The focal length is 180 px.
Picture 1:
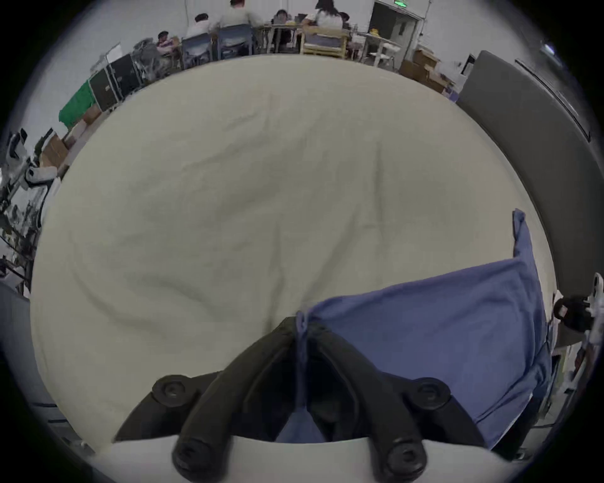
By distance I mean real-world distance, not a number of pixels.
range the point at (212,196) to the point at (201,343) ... 15 cm
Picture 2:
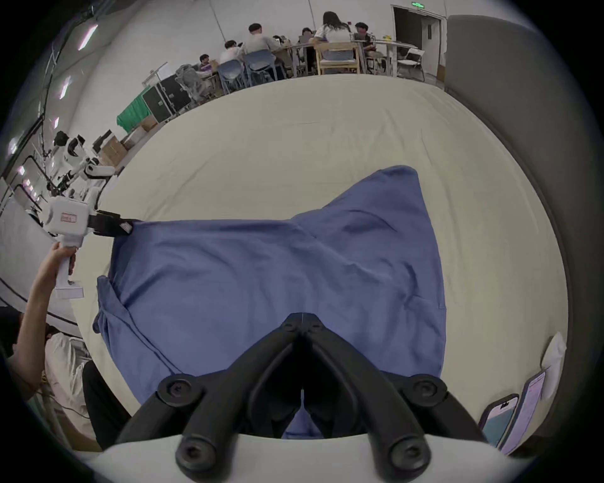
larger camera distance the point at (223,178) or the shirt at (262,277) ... The point at (223,178)
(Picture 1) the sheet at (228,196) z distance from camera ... 18 cm
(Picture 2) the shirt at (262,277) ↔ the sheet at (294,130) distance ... 35 cm
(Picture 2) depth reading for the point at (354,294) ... 18 cm
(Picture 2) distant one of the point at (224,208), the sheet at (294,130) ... The sheet at (294,130)
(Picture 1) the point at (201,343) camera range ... 12 cm
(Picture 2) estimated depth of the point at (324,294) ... 18 cm
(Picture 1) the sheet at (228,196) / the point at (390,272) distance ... 18 cm
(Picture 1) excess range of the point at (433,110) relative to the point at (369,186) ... 18 cm
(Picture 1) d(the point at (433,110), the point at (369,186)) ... 55 cm
